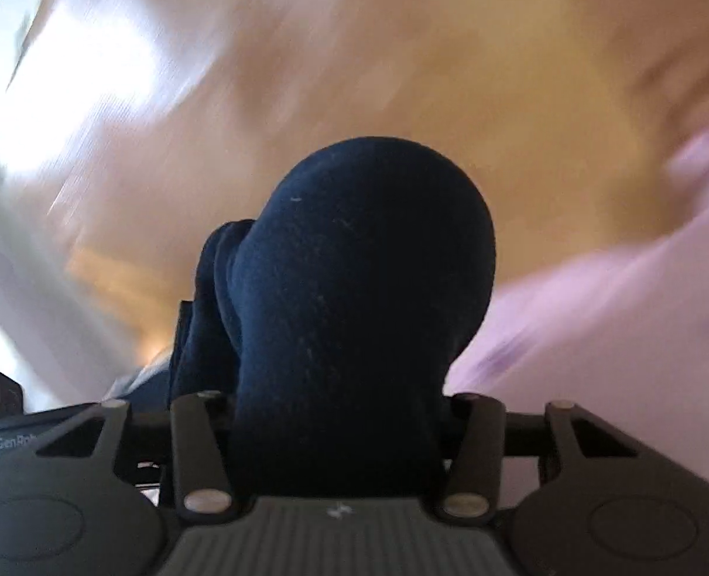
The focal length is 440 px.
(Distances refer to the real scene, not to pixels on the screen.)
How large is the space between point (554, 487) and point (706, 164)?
0.215 meters

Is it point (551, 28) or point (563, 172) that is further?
point (563, 172)

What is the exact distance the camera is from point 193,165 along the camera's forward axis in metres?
0.289

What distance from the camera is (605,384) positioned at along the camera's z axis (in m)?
0.197

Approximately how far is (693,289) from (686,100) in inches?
4.19

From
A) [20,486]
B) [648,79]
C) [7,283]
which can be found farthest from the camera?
[7,283]

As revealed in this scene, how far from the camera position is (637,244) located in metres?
0.212

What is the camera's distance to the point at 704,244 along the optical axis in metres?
0.189

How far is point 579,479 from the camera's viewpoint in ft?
0.199

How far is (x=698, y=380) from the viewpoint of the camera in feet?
0.510

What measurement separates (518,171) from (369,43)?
10.6cm

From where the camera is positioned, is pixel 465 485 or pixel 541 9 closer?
pixel 465 485

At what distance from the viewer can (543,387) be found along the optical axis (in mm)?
226

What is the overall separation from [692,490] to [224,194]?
0.300 metres

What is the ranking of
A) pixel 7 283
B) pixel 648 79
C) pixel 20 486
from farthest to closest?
pixel 7 283 > pixel 648 79 > pixel 20 486

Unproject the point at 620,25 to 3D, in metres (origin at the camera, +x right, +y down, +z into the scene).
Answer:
(0.132, -0.130, 0.156)

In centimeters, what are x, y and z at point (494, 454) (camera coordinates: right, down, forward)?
(2.6, 3.1, 7.3)

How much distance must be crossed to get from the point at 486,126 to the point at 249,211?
0.166 metres

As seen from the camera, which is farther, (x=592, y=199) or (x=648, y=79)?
(x=592, y=199)

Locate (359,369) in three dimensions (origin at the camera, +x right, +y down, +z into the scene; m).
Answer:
(0.001, 0.014, 0.074)

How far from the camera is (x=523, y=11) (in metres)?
0.173

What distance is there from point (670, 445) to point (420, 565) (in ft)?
0.541

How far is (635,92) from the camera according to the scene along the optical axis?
0.171 meters
